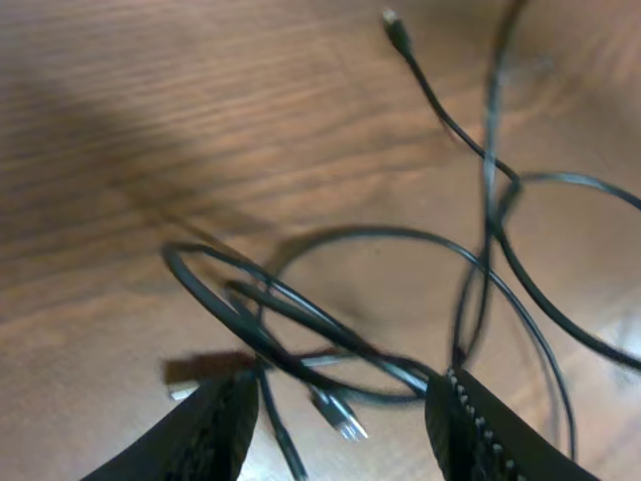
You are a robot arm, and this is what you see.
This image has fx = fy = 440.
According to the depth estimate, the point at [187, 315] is twenty-three centimetres from the camera.
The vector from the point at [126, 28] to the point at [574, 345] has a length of thirty-seven centimetres.
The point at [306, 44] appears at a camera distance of twenty-nine centimetres.
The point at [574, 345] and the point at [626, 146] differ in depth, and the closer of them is the point at [574, 345].
